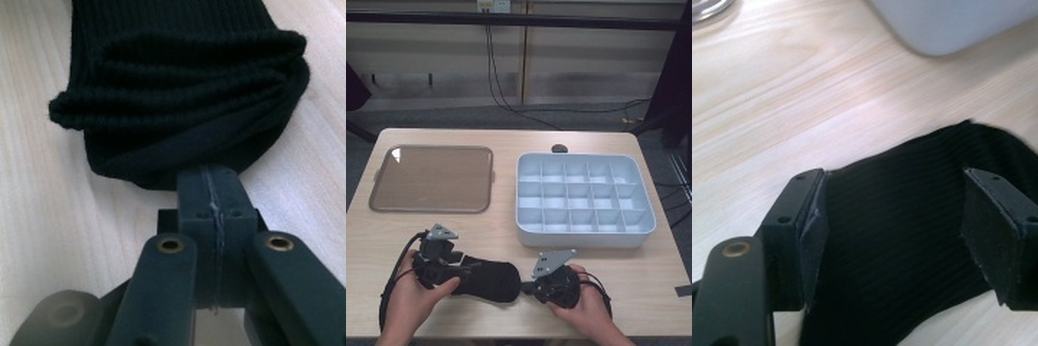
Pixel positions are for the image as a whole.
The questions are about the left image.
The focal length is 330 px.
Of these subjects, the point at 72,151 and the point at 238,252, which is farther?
the point at 72,151

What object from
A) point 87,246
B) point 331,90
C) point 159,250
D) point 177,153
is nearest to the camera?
point 159,250

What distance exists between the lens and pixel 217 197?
0.079m

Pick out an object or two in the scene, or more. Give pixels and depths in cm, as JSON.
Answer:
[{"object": "sock", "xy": [180, 73], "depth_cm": 10.4}]

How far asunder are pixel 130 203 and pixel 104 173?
0.026m

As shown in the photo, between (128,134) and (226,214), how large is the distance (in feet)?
0.135

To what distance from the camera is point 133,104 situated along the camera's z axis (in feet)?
0.324

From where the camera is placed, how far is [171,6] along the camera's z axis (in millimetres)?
140

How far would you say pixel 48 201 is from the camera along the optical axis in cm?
12.1

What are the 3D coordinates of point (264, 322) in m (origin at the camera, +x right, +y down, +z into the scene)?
(0.018, 0.029, 0.065)

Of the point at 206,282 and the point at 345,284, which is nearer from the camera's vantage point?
the point at 206,282

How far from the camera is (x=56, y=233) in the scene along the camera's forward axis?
0.116m

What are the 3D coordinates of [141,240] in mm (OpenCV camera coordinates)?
(-11, 23, 113)

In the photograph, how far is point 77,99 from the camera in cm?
9.6

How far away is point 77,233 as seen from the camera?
11.5 centimetres

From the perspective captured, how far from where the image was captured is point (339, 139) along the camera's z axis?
12.4cm

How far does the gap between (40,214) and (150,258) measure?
0.233ft

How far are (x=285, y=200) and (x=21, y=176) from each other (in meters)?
0.098
